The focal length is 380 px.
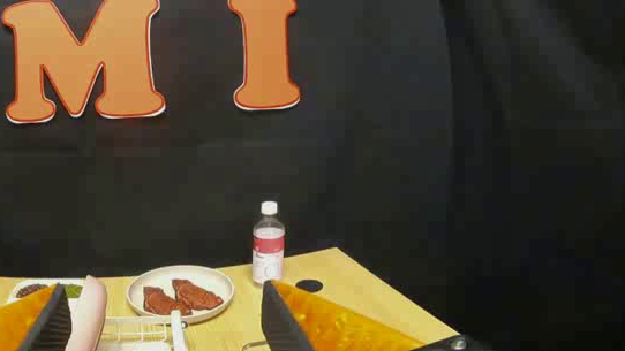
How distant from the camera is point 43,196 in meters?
0.651

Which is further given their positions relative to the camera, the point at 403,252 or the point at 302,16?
the point at 403,252

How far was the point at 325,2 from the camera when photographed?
0.820 m

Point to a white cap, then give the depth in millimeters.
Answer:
(270,210), 673 millimeters

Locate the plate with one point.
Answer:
[82,341]

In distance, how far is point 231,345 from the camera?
511mm

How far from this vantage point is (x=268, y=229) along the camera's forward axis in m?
0.673

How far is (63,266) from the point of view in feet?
2.304

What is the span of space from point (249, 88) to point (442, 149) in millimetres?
534

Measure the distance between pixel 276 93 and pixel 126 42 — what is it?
348 mm

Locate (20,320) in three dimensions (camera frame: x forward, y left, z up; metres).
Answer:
(0.093, 0.092, -0.063)

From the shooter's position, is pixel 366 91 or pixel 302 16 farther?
pixel 366 91

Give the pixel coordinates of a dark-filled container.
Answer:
(25, 290)

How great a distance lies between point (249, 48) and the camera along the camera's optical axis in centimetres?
76.5

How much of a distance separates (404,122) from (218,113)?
0.459 m

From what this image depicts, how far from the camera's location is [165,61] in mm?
697

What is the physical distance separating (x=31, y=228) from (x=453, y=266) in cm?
105.3

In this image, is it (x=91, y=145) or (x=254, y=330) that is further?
(x=91, y=145)

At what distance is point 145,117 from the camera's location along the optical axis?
2.318 feet

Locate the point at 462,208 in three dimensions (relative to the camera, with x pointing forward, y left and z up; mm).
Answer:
(931, -404, -105)
